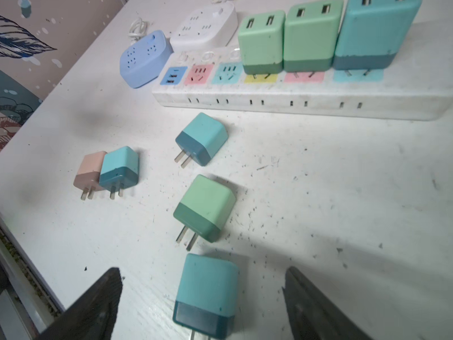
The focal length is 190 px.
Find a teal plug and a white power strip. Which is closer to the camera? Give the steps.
Teal plug: pixel (119, 174), depth ~ 22.6 cm
White power strip: pixel (412, 90), depth ~ 14.2 cm
Compare the depths: 14.2 < 22.6
Answer: white power strip
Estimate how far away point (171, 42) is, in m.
0.32
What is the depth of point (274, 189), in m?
0.18
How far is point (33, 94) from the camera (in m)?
0.55
